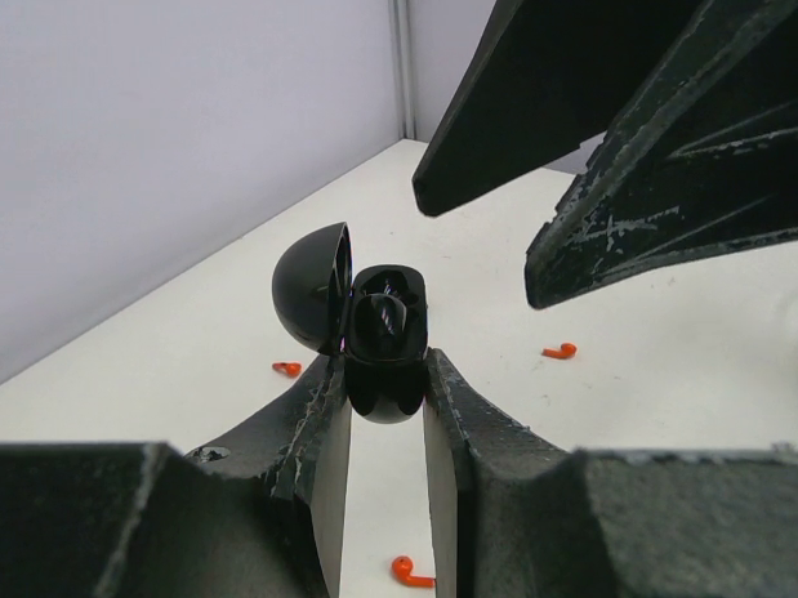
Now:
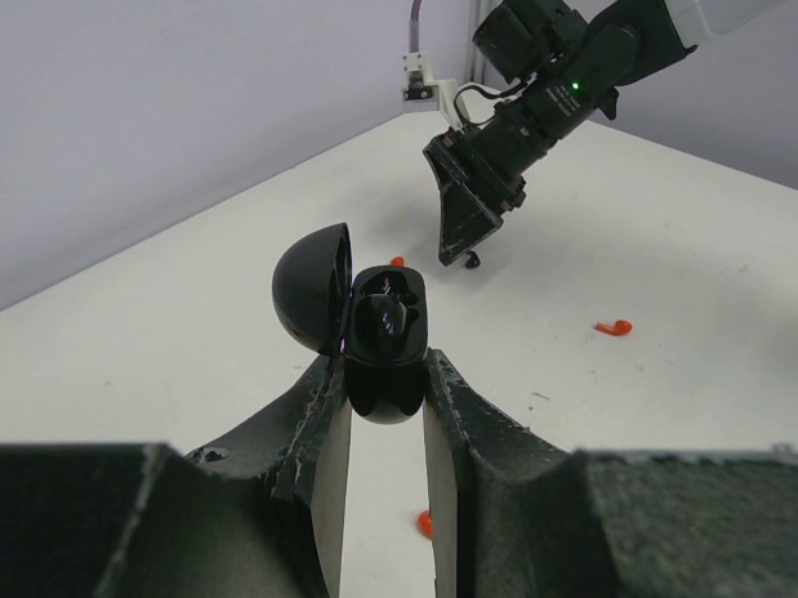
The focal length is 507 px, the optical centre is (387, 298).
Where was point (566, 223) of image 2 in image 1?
[506, 259]
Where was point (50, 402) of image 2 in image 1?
hidden
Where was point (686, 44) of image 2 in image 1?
moved
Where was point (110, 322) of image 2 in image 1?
[66, 408]
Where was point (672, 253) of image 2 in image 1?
hidden
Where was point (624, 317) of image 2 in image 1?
[568, 340]
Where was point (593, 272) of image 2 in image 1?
hidden
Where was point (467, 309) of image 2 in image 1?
hidden
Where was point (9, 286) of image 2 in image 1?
out of view
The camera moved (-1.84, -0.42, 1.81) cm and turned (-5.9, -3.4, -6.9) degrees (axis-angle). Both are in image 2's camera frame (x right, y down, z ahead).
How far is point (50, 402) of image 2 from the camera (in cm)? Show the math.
Match in image 1: hidden, so can't triangulate
Estimated depth ≈ 44.8 cm
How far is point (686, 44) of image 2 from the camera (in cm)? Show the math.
Match in image 1: it moved, so can't triangulate
Estimated depth ≈ 34.9 cm
